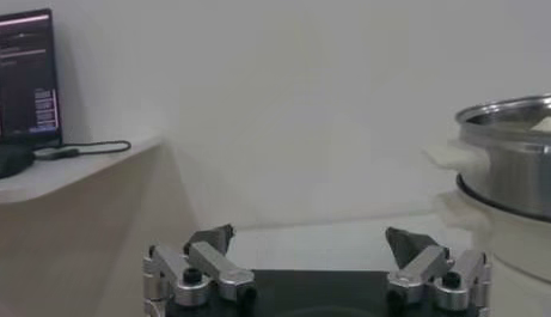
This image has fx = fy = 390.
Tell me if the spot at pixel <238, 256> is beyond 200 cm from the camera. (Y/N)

N

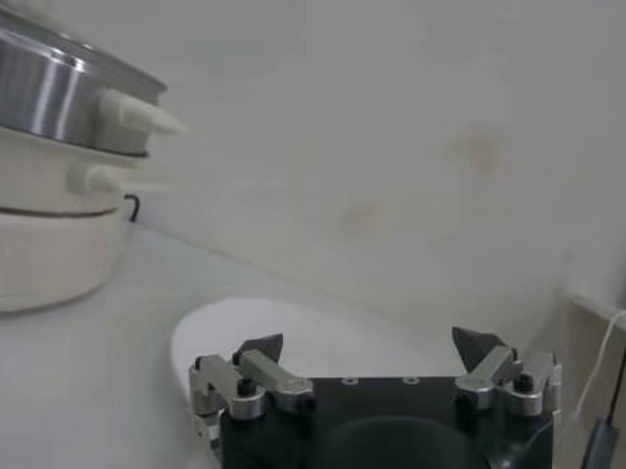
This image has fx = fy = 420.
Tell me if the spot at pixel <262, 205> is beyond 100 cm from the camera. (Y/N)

N

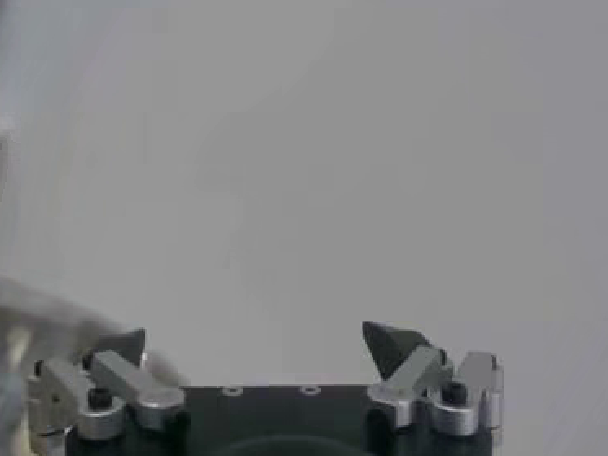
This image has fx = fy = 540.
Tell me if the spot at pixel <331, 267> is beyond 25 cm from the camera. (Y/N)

Y

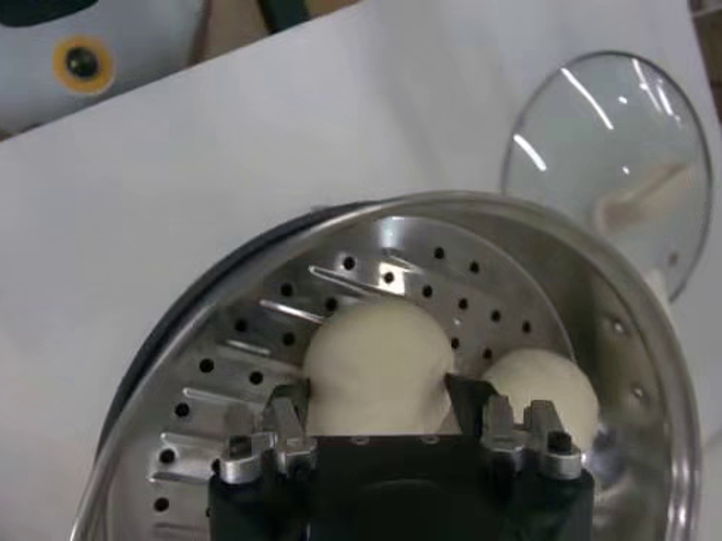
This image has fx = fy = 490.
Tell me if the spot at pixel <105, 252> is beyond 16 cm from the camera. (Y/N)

Y

